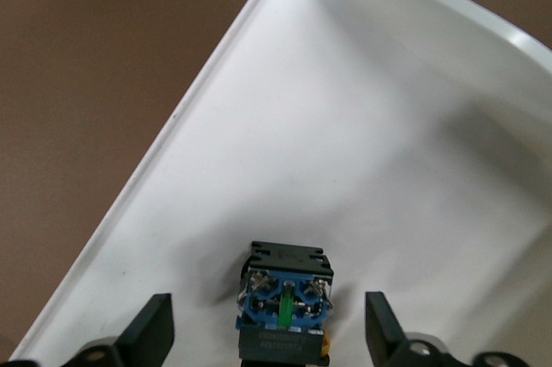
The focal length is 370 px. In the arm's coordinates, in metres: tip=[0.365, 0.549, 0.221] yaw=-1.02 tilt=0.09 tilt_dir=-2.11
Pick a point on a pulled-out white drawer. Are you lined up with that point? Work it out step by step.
Pulled-out white drawer: at (272, 127)
Where the gripper would land: (268, 302)
Error right in the picture ~ 0.004 m
Error up in the picture ~ 0.076 m
Picture right, in the arm's axes = (cos(yaw), sin(yaw)) = (cos(-1.02), sin(-1.02)) = (0.523, -0.852)
Picture up, in the arm's axes = (-sin(yaw), cos(yaw)) = (0.852, 0.523)
Move = error right * picture right + error up * picture up = 0.004 * (0.523, -0.852) + 0.076 * (0.852, 0.523) = (0.067, 0.036) m
New position = tip + move = (0.365, 0.549) + (0.067, 0.036) = (0.432, 0.585) m
Distance to move = sqrt(0.067**2 + 0.036**2) = 0.076 m
Lined up (within 0.02 m)? 0.076 >= 0.02, so no
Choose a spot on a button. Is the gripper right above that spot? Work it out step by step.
Button: at (283, 306)
Where the gripper would land: (268, 302)
Error right in the picture ~ 0.007 m
Error up in the picture ~ 0.011 m
Picture right, in the arm's axes = (cos(yaw), sin(yaw)) = (cos(-1.02), sin(-1.02)) = (0.523, -0.852)
Picture up, in the arm's axes = (-sin(yaw), cos(yaw)) = (0.852, 0.523)
Move = error right * picture right + error up * picture up = 0.007 * (0.523, -0.852) + 0.011 * (0.852, 0.523) = (0.013, 0.000) m
New position = tip + move = (0.365, 0.549) + (0.013, 0.000) = (0.378, 0.549) m
Distance to move = sqrt(0.013**2 + 0.000**2) = 0.013 m
Lined up (within 0.02 m)? 0.013 < 0.02, so yes
